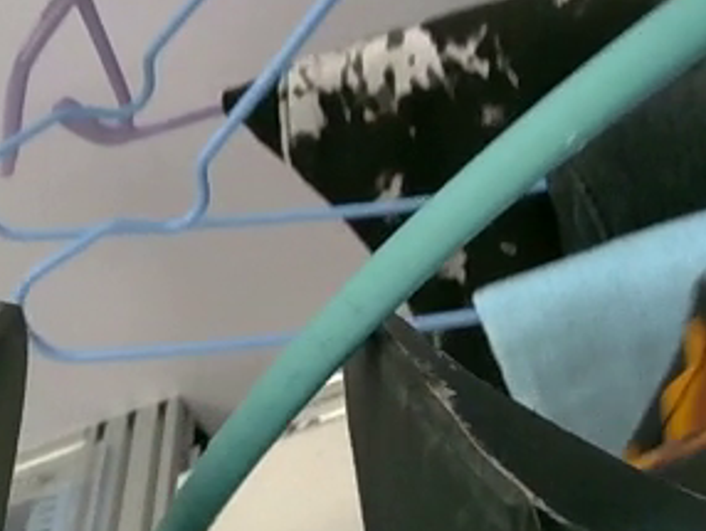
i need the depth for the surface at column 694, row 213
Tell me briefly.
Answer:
The surface at column 694, row 213 is at a depth of 292 mm.
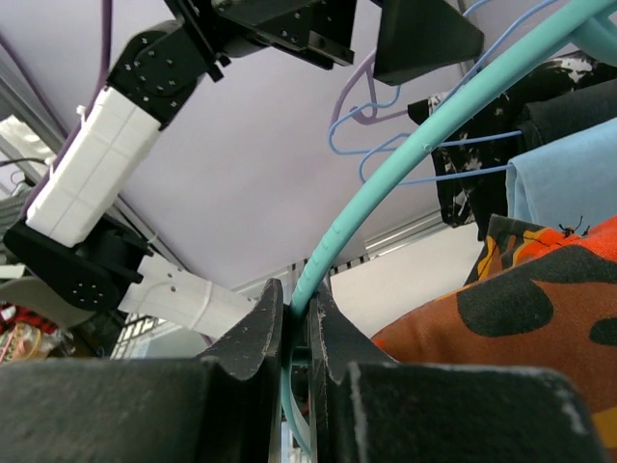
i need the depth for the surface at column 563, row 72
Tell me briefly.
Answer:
The surface at column 563, row 72 is at a depth of 382 mm.
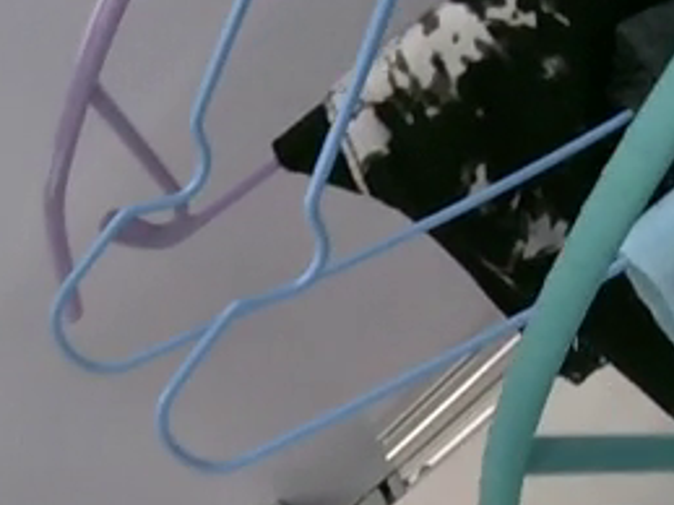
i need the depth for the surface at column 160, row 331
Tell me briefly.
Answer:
The surface at column 160, row 331 is at a depth of 675 mm.
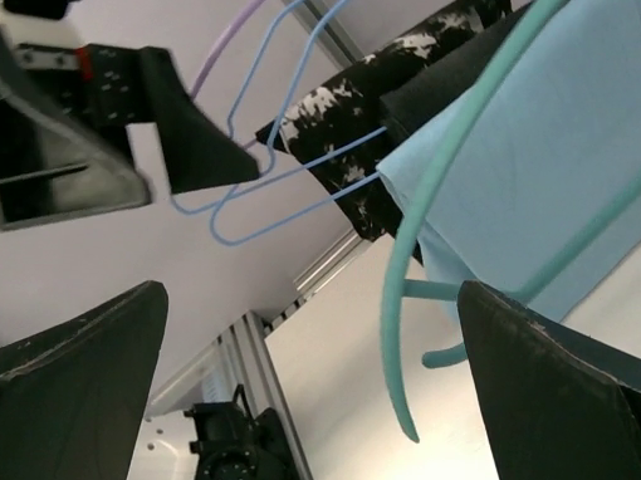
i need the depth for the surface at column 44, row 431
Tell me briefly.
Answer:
The surface at column 44, row 431 is at a depth of 86 mm.
